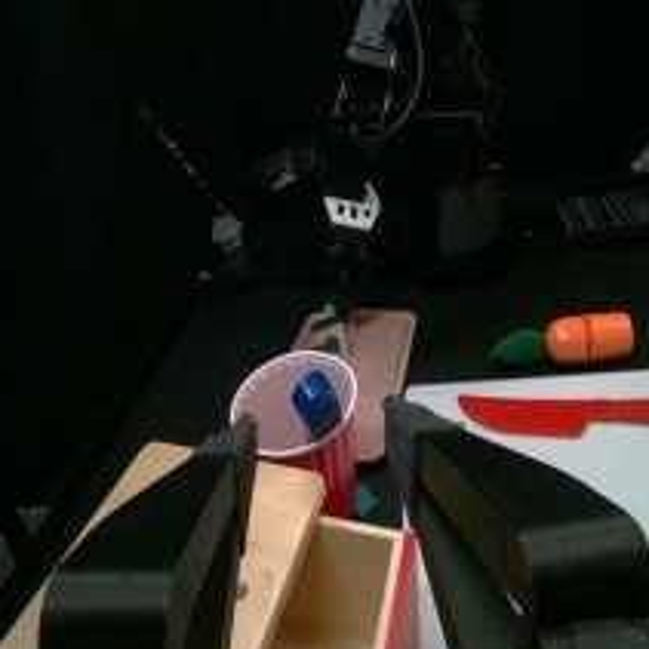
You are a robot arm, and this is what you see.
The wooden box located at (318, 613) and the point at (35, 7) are 51 cm apart.
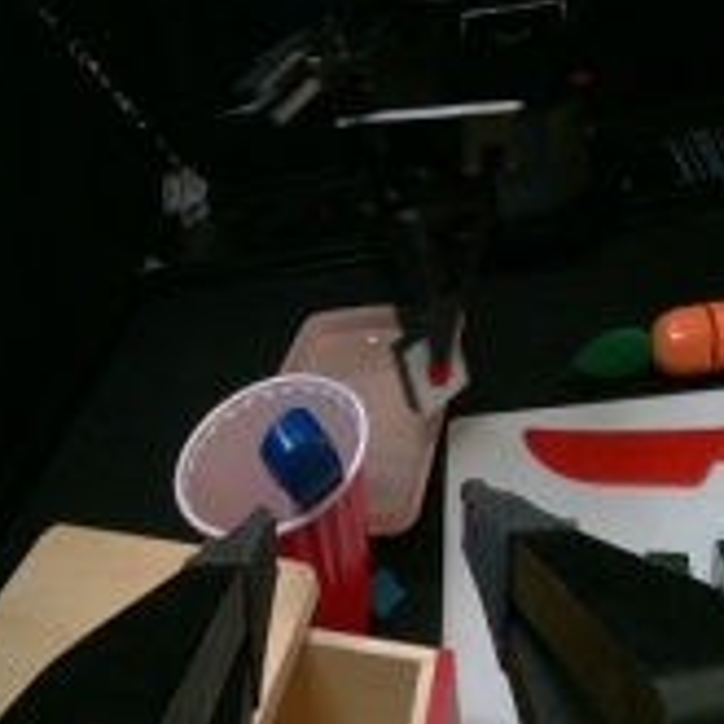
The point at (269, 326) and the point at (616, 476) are 33 cm apart.
